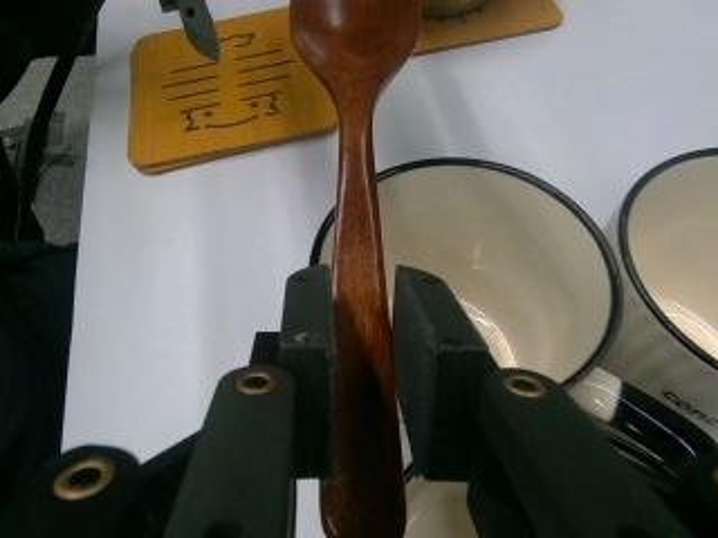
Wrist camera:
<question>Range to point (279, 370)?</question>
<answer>about 7.0 cm</answer>
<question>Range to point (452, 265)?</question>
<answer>about 20.8 cm</answer>
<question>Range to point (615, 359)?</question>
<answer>about 15.9 cm</answer>
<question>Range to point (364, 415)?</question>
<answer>about 8.5 cm</answer>
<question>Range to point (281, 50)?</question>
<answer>about 34.7 cm</answer>
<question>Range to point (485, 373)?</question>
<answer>about 7.3 cm</answer>
